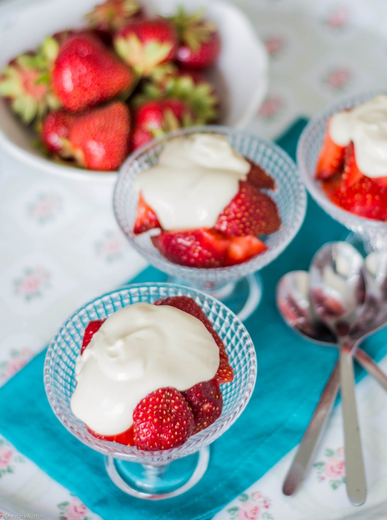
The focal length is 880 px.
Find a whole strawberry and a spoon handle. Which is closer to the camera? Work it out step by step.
Whole strawberry: at (90, 135), depth: about 49.7 cm
Spoon handle: at (351, 431), depth: about 41.0 cm
Compare the depths: 41.0 < 49.7
Answer: spoon handle
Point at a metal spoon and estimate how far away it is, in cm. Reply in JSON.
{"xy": [339, 319], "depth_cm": 45.3}
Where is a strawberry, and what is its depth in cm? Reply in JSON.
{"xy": [183, 93], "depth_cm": 52.7}
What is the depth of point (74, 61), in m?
0.506
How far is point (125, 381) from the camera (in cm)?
37.0
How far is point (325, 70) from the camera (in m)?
0.583
